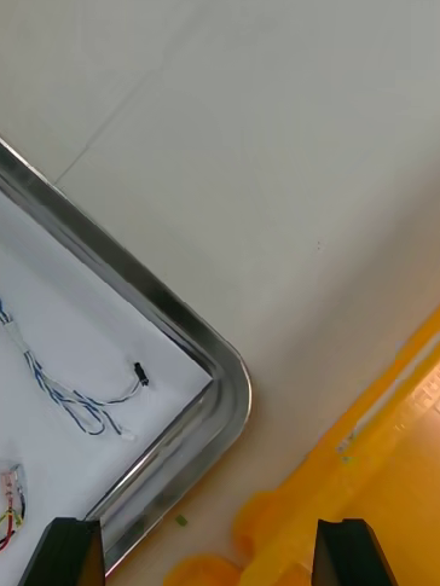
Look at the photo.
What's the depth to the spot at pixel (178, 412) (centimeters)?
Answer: 28.8 cm
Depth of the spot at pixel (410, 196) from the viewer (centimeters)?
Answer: 29.0 cm
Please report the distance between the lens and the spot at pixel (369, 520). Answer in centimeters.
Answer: 30.7 cm
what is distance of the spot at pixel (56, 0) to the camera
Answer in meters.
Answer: 0.266 m
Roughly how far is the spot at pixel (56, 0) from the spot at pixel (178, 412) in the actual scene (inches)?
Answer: 9.7 in
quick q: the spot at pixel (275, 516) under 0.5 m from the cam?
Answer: yep
